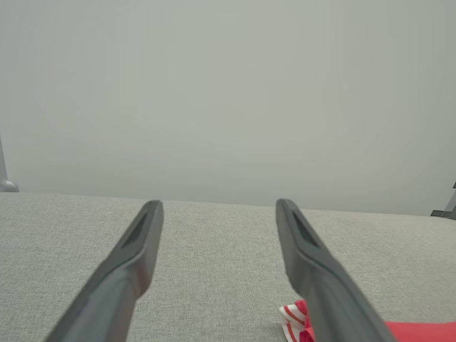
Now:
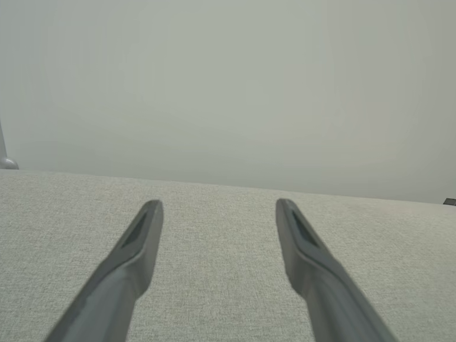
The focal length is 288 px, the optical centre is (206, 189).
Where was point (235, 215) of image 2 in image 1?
[231, 232]
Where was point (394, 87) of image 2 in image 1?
[377, 107]
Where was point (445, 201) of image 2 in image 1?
[432, 212]
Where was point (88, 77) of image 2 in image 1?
[88, 102]
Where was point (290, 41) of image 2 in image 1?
[278, 67]
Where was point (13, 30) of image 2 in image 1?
[16, 60]
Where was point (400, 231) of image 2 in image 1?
[387, 243]
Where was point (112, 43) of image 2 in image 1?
[111, 70]
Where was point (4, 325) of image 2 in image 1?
[19, 341]
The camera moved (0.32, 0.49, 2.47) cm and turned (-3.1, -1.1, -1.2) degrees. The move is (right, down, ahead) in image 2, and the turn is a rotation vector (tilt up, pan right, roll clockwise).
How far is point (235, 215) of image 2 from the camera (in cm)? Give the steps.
Same point in image 1: (231, 232)
Lens distortion: small
With the camera's turn undone = (231, 232) rotated by (3.1, 1.1, 1.2) degrees = (236, 217)
Parallax in y = 217 - 215 = 2 px, too small to triangulate
Depth by eye ~ 38.4 cm
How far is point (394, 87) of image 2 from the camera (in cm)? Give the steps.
Same point in image 1: (377, 107)
Lens distortion: small
With the camera's turn undone = (377, 107) rotated by (3.1, 1.1, 1.2) degrees = (389, 93)
Parallax in y = 93 - 87 = 6 px, too small to triangulate
Depth by eye ~ 61.2 cm
